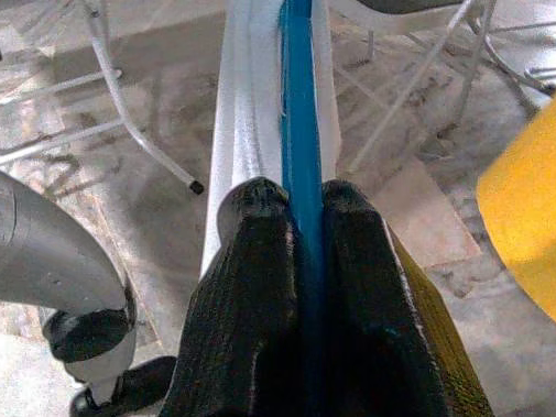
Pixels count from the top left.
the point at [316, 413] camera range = 6.7 cm
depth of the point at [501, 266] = 97.0 cm
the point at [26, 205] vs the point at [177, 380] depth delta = 27.5 cm
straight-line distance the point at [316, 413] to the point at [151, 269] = 89.8 cm
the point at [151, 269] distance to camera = 91.9 cm
